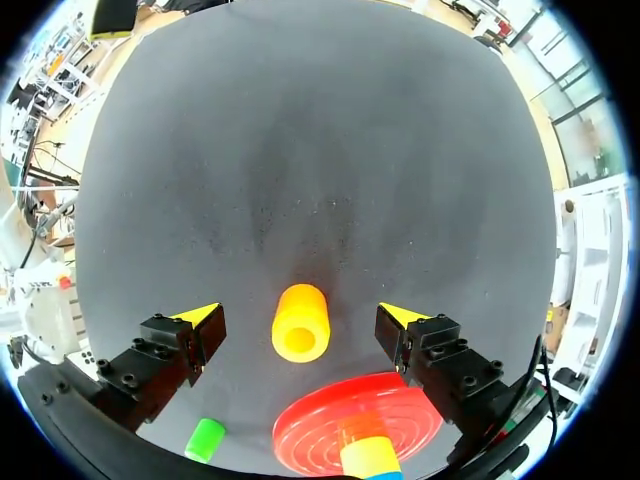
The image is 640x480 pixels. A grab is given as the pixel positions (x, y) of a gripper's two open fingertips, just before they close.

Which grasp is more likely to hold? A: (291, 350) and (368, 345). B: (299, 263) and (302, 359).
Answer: B

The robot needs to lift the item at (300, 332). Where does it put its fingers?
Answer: [[261, 307], [346, 319]]

